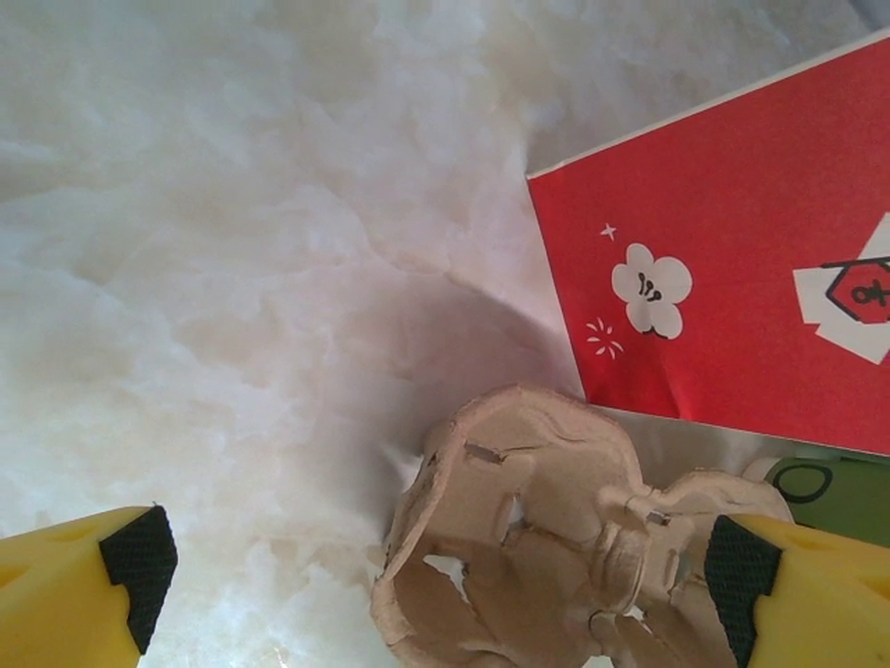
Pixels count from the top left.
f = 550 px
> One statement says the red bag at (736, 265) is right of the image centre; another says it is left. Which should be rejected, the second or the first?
the second
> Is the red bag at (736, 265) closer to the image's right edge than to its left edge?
yes
